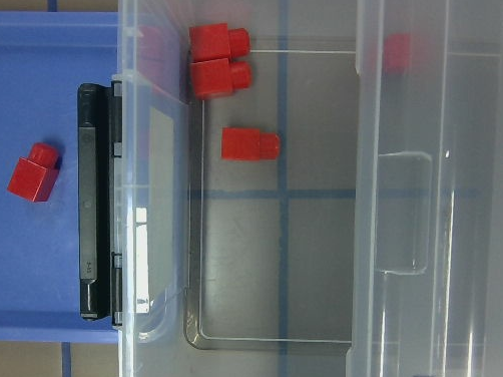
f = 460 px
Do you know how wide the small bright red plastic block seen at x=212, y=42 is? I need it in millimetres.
Just about 31 mm.
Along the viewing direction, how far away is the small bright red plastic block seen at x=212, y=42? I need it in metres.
0.442 m.
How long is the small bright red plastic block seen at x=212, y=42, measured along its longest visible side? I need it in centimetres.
My estimate is 5.7 cm.
